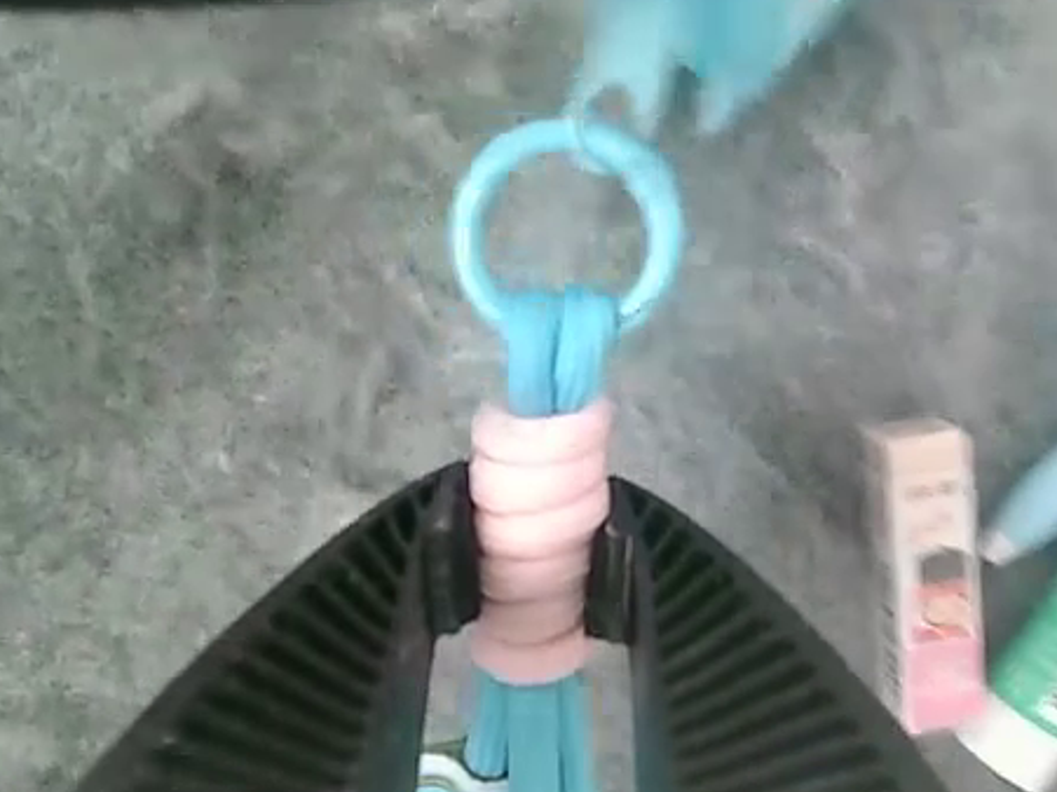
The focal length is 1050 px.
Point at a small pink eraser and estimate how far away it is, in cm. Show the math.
Location: (919, 462)
Opposite edges: (915, 420), (936, 729)
Span in pixels = √((936 − 915)² + (729 − 420)²) = 310 px
True span ≈ 6.0 cm
Depth = focal length × true span / span in pixels = 1050 × 6.0 / 310 = 20.3 cm
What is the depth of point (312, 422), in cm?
20.0
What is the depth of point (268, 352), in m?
0.199
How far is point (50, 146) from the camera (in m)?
0.192
